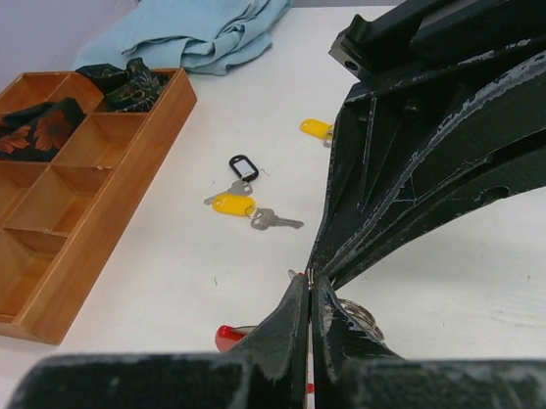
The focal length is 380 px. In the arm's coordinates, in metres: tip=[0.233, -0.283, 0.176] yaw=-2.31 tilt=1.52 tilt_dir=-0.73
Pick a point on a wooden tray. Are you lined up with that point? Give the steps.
Wooden tray: pixel (66, 209)
Going straight down, the gripper lands at: (353, 390)
Offset right in the picture ~ -0.306 m
Offset up in the picture ~ 0.202 m
Picture right, in the arm's axes = (cos(yaw), sin(yaw)) = (cos(-2.31), sin(-2.31)) = (-0.674, -0.739)
Picture up, in the arm's axes = (-sin(yaw), cos(yaw)) = (0.739, -0.674)
Move = offset right * picture right + offset up * picture up = -0.306 * (-0.674, -0.739) + 0.202 * (0.739, -0.674) = (0.356, 0.090) m
New position = tip + move = (0.233, -0.283) + (0.356, 0.090) = (0.589, -0.193) m
Length of the move = sqrt(0.356**2 + 0.090**2) = 0.367 m
Lined up (within 0.02 m)? 0.367 >= 0.02, so no
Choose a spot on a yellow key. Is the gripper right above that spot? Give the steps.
Yellow key: pixel (230, 204)
Going straight down, the gripper lands at: (353, 390)
Offset right in the picture ~ -0.113 m
Offset up in the picture ~ 0.186 m
Picture right, in the arm's axes = (cos(yaw), sin(yaw)) = (cos(-2.31), sin(-2.31)) = (-0.674, -0.739)
Picture up, in the arm's axes = (-sin(yaw), cos(yaw)) = (0.739, -0.674)
Move = offset right * picture right + offset up * picture up = -0.113 * (-0.674, -0.739) + 0.186 * (0.739, -0.674) = (0.214, -0.042) m
New position = tip + move = (0.233, -0.283) + (0.214, -0.042) = (0.447, -0.325) m
Length of the move = sqrt(0.214**2 + (-0.042)**2) = 0.218 m
Lined up (within 0.02 m)? 0.218 >= 0.02, so no
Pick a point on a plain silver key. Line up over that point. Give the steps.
Plain silver key: pixel (266, 219)
Going straight down, the gripper lands at: (353, 390)
Offset right in the picture ~ -0.075 m
Offset up in the picture ~ 0.164 m
Picture right, in the arm's axes = (cos(yaw), sin(yaw)) = (cos(-2.31), sin(-2.31)) = (-0.674, -0.739)
Picture up, in the arm's axes = (-sin(yaw), cos(yaw)) = (0.739, -0.674)
Move = offset right * picture right + offset up * picture up = -0.075 * (-0.674, -0.739) + 0.164 * (0.739, -0.674) = (0.172, -0.055) m
New position = tip + move = (0.233, -0.283) + (0.172, -0.055) = (0.405, -0.338) m
Length of the move = sqrt(0.172**2 + (-0.055)**2) = 0.181 m
Lined up before the move (within 0.02 m)? 0.181 >= 0.02, so no
